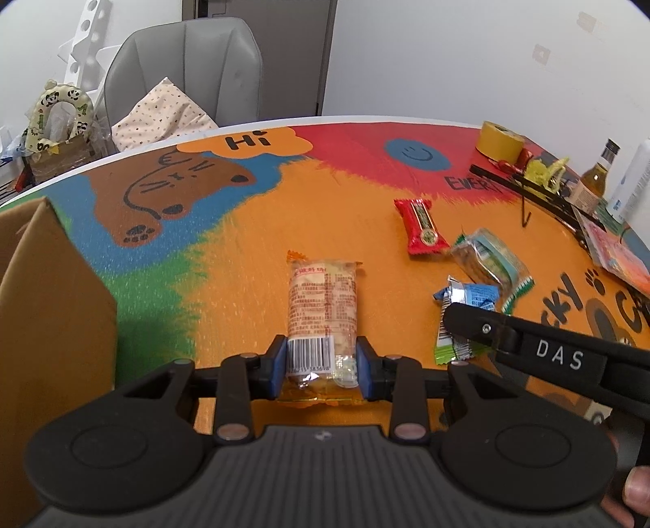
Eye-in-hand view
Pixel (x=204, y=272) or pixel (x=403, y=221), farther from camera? It would be pixel (x=403, y=221).
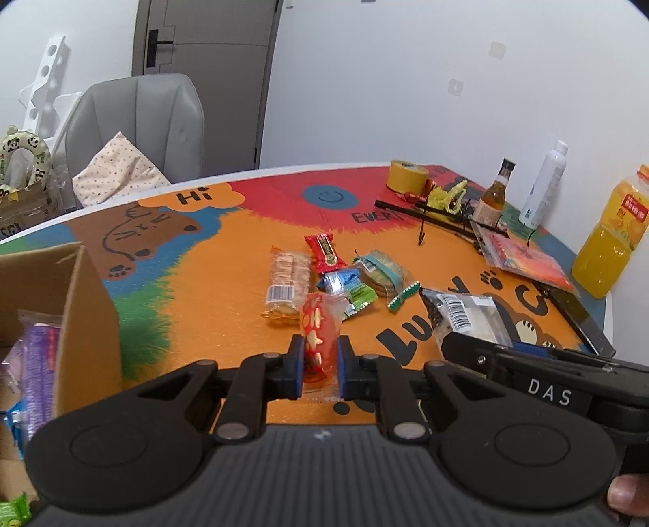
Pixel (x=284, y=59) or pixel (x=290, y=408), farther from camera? It would be pixel (x=284, y=59).
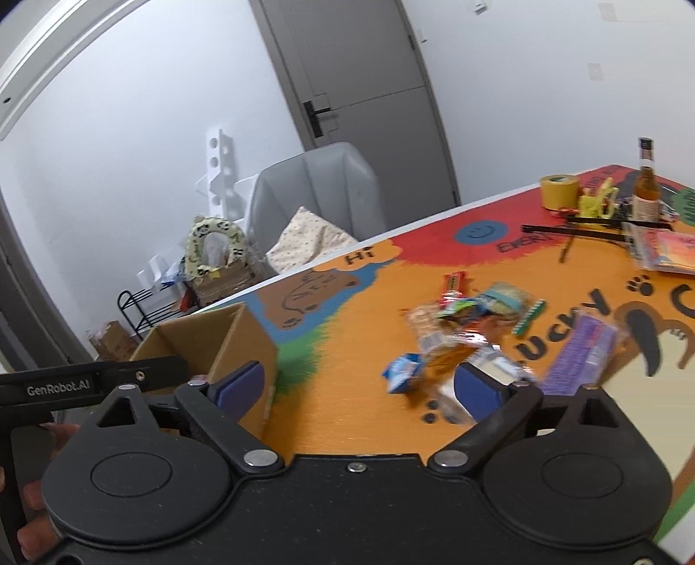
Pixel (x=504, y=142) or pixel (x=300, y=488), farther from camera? It would be pixel (x=504, y=142).
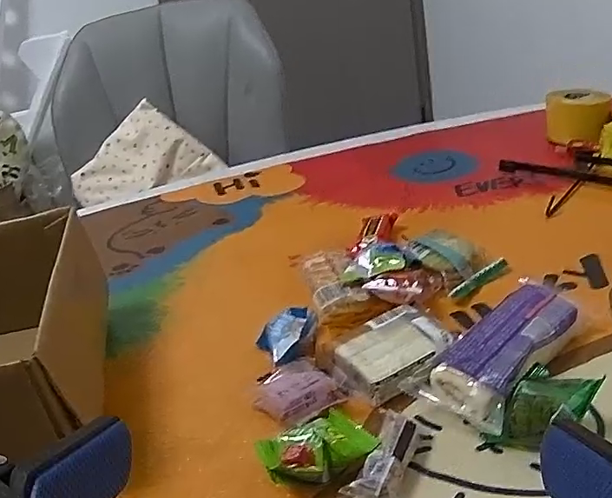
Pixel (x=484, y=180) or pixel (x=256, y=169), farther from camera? It would be pixel (x=256, y=169).
